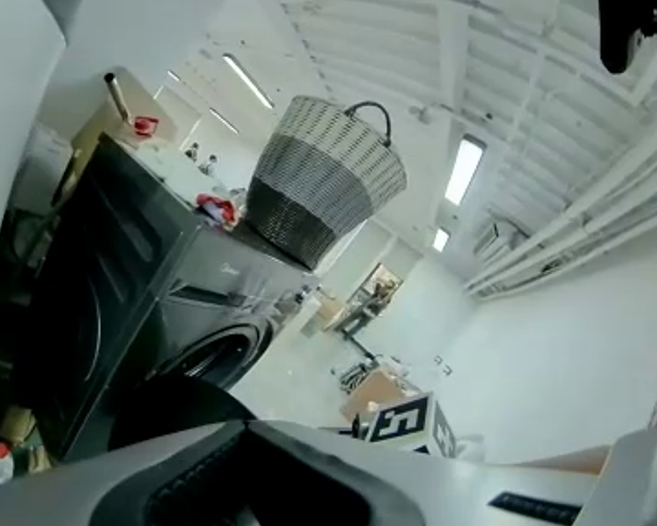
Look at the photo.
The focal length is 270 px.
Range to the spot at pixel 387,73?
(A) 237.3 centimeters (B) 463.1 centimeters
(A)
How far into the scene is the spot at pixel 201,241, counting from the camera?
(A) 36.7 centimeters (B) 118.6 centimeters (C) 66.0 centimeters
(A)
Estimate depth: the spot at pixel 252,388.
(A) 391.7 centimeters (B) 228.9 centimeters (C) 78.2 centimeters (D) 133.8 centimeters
(B)
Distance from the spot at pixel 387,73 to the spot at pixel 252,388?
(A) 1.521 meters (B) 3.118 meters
(B)
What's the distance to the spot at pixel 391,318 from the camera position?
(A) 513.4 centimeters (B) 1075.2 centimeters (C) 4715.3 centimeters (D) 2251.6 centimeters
(A)
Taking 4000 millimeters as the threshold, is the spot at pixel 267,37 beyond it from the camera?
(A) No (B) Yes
(A)
